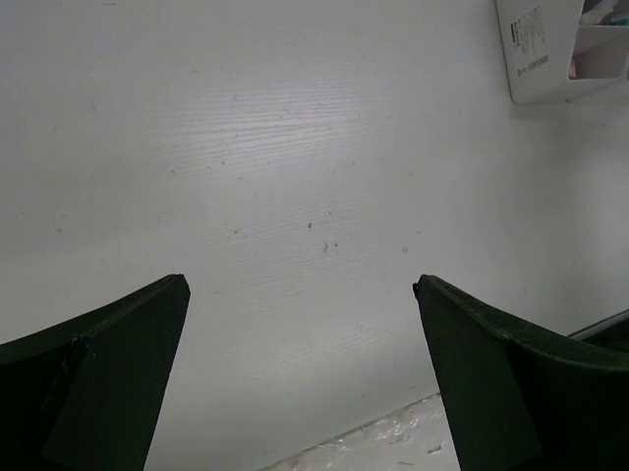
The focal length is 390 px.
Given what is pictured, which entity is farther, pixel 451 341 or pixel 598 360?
pixel 451 341

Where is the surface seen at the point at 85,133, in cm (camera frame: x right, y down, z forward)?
(-18.5, -8.6, 30.6)

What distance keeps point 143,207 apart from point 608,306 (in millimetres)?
585

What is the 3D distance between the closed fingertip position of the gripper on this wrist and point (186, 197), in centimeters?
21.8

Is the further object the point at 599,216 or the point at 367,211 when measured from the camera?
the point at 599,216

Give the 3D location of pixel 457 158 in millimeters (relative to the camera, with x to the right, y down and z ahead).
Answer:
(159, -94, 435)

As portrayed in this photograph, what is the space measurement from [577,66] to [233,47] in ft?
1.373

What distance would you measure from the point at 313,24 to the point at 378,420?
40.3 centimetres

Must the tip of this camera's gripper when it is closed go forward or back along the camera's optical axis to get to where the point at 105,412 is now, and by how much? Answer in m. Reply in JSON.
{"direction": "back", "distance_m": 0.057}

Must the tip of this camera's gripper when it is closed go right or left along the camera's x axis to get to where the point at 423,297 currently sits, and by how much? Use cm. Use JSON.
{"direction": "right", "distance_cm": 4.6}

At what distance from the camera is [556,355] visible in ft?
0.230

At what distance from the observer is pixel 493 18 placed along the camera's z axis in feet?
1.519

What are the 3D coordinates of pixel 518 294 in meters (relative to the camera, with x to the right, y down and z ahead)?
(0.242, 0.065, 0.460)

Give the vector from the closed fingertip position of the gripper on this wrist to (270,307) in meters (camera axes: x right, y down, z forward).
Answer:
(-0.037, 0.045, 0.204)

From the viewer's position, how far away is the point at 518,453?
0.079 m

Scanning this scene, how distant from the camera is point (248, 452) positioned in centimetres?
34.1

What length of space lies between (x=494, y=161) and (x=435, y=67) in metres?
0.130

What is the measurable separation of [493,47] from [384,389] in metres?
0.418

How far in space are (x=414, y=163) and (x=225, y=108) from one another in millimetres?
203

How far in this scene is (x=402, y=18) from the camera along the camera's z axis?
416mm

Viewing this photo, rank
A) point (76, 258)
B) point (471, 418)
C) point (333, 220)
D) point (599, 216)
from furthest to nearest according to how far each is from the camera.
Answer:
point (599, 216) → point (333, 220) → point (76, 258) → point (471, 418)

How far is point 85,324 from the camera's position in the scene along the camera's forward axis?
0.094 m

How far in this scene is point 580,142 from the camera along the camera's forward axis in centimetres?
50.8

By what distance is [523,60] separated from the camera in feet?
1.449

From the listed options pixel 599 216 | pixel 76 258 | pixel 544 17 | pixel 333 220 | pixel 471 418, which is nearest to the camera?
pixel 471 418

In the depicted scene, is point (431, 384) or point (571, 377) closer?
point (571, 377)

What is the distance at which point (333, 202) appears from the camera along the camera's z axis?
1.245 ft
